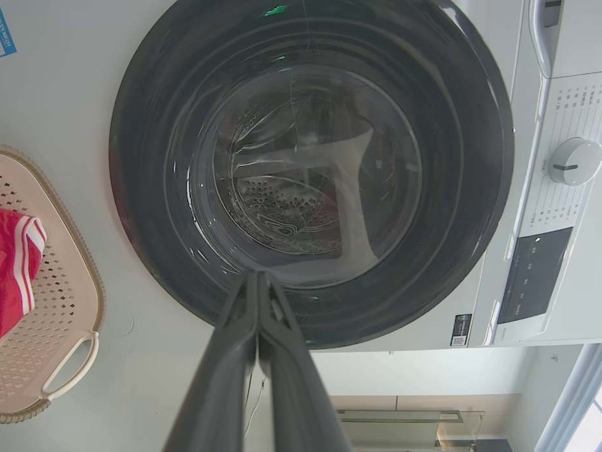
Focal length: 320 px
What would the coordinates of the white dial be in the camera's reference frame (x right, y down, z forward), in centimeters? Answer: (35.3, -10.2, 34.1)
